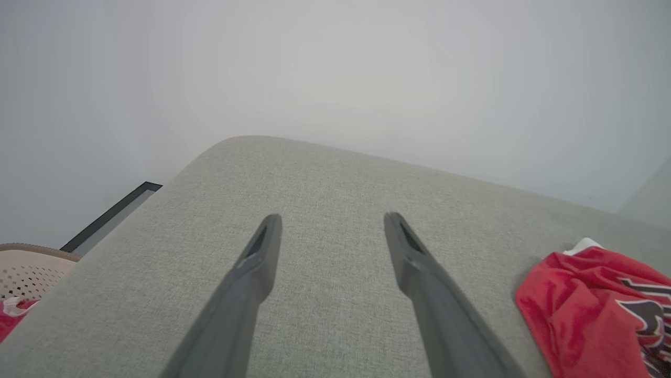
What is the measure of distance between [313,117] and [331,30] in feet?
0.61

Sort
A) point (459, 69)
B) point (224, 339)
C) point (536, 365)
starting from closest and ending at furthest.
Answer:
point (224, 339) → point (536, 365) → point (459, 69)

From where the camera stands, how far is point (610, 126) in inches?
22.04

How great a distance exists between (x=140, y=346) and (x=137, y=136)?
69.6cm

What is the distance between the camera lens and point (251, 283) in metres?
0.07

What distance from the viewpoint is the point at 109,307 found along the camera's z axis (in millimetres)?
201

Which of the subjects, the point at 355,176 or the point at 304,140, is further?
the point at 304,140

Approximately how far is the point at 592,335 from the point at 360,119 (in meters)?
0.51

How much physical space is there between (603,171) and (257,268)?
0.90 metres

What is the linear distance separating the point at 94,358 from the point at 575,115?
2.821 ft

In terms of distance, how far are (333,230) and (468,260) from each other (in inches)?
6.04

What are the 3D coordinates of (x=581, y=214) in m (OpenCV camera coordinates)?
(0.385, 0.050, 0.382)

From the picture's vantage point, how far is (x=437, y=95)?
55.8 cm

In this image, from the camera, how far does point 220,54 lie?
56.0 centimetres

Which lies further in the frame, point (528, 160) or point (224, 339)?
point (528, 160)

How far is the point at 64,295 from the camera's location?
0.20 meters

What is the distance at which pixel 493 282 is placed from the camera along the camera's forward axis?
0.859ft

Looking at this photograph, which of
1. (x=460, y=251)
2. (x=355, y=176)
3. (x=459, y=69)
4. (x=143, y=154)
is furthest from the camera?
(x=143, y=154)

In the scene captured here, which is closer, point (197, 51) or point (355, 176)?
point (355, 176)

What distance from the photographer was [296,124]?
62.3 cm

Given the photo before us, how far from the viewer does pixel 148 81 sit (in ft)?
2.00

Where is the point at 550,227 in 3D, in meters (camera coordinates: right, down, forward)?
(0.302, 0.062, 0.346)

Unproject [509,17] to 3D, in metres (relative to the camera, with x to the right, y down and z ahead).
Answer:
(0.336, -0.315, 0.470)
